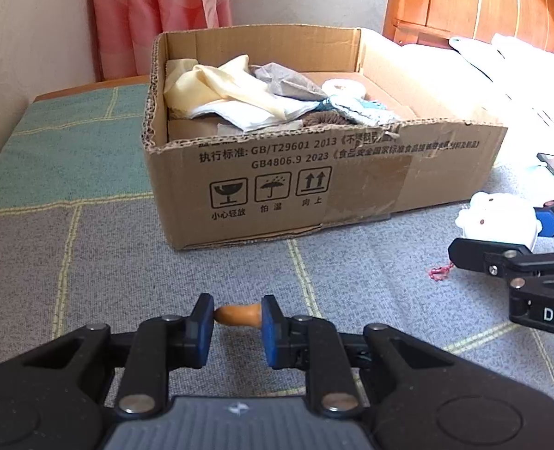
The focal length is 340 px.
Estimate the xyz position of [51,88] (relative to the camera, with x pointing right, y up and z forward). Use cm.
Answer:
(-34.3, 21.4, 41.8)

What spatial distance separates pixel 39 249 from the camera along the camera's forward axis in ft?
0.63

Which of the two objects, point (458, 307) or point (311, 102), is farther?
point (311, 102)

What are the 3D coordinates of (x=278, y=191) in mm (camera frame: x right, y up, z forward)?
(1, 18, 190)

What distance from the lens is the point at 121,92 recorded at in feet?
1.14

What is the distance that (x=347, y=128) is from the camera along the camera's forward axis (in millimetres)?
173

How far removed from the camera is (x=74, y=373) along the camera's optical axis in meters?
0.06

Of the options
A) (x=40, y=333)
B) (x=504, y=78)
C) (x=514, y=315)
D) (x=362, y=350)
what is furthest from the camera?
(x=504, y=78)

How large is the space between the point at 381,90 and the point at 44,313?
1.266 feet

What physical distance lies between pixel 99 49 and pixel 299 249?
2.333 feet

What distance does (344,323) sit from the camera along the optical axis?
184mm

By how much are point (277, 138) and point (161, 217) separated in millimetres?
76

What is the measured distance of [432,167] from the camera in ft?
0.70

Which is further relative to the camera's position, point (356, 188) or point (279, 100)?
point (279, 100)

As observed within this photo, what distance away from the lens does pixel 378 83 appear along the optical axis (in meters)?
0.38

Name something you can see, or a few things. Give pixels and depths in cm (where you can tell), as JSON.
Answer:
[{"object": "red thread", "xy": [439, 273]}, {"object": "open cardboard box", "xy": [335, 183], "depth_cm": 19.8}]

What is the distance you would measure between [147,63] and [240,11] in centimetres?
51.7

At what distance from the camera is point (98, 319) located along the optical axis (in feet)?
0.55
